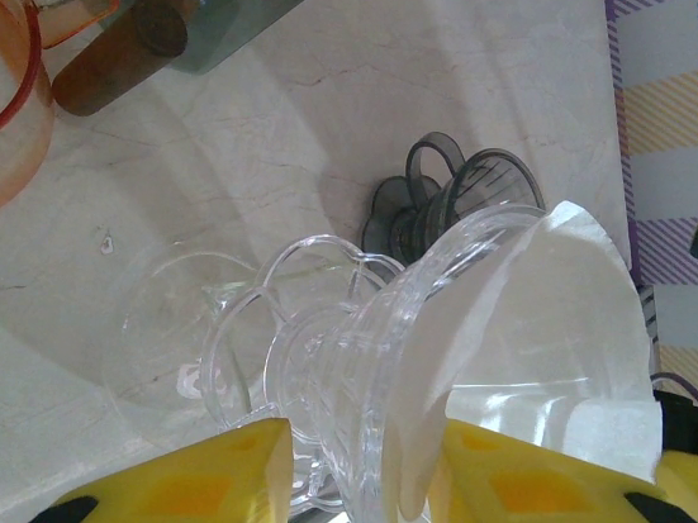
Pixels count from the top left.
(1) Camera distance of point (503, 118)?
1: 33 in 2: 17 in
Solution: 2
(2) Camera-to-point (55, 452) range?
1: 4 in 2: 9 in 3: 18 in 4: 38 in
Solution: 2
(3) How much is the distance from point (318, 148) to point (621, 418)?
1: 52 in 2: 9 in 3: 29 in 4: 16 in
Solution: 2
(4) is point (6, 191) nearer to camera compared to point (318, 148)
1: Yes 2: No
Solution: 1
(5) So how far away from us is point (300, 99) in this picture?
1: 25 in 2: 12 in
Solution: 2
